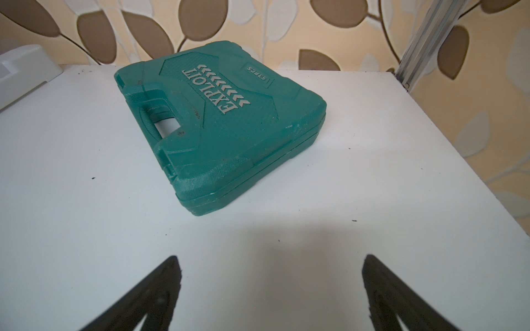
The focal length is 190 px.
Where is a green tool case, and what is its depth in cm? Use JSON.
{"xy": [224, 126], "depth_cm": 19.4}
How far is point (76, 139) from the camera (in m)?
0.253
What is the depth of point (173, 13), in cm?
32.9
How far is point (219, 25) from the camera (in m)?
0.342
